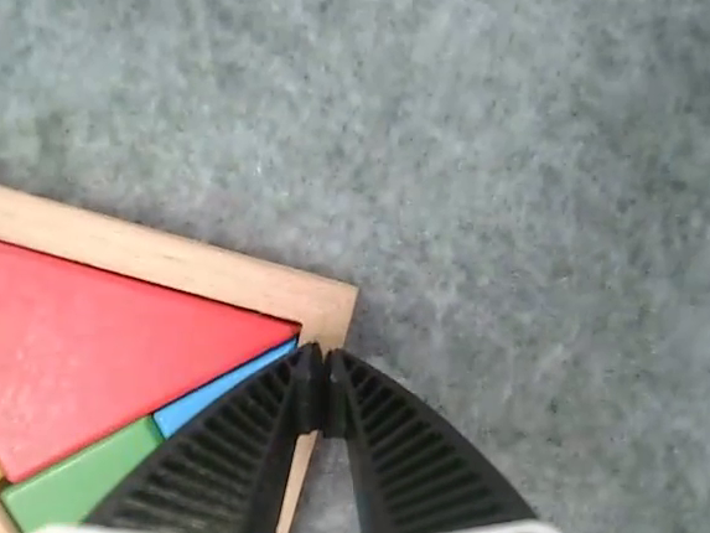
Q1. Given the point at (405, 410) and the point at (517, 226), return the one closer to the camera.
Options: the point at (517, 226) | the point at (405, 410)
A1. the point at (405, 410)

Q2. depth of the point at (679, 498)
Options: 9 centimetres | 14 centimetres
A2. 14 centimetres

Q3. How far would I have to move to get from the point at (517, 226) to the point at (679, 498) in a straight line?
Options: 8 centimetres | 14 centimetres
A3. 8 centimetres

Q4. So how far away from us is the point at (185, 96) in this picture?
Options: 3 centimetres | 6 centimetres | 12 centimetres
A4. 12 centimetres

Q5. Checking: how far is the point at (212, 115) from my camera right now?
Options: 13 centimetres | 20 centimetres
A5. 13 centimetres

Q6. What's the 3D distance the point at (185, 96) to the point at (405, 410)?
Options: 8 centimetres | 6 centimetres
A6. 8 centimetres

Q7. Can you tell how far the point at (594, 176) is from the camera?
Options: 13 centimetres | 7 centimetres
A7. 13 centimetres

